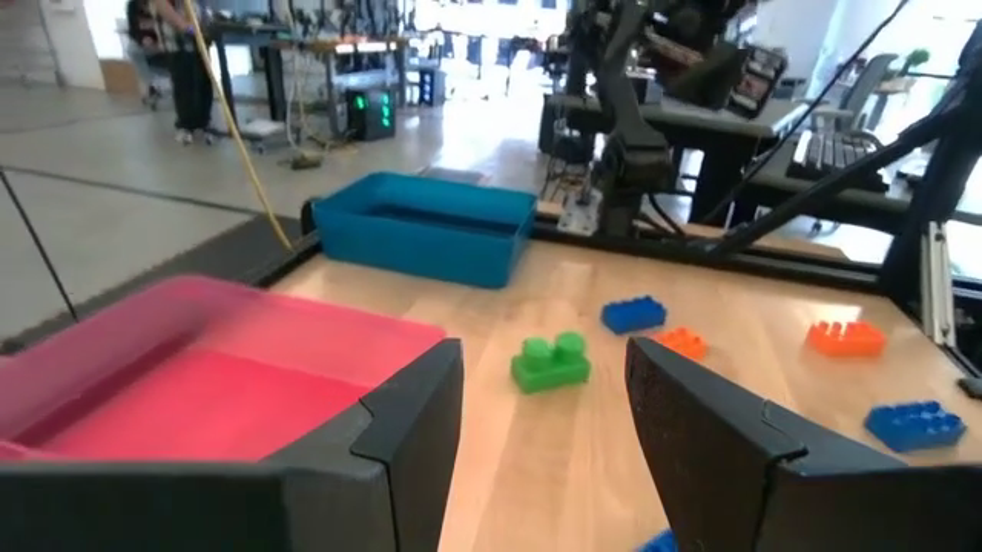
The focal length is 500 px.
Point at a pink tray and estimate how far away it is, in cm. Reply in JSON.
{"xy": [212, 367], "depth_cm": 42.3}
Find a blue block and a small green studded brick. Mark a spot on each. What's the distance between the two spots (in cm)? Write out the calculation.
Blue block: at (912, 427), depth ≈ 39.0 cm
Small green studded brick: at (550, 367), depth ≈ 42.5 cm
Gap in the image plane ≈ 28.7 cm
Depth gap = 42.5 − 39.0 = 3.5 cm
Total distance = √(gap in the image plane² + depth gap²) = √(28.7² + 3.5²) = 28.9 cm
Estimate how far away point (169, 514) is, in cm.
3.6
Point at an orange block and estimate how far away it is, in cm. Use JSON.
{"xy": [853, 338], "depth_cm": 50.7}
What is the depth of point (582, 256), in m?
0.690
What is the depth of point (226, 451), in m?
0.344
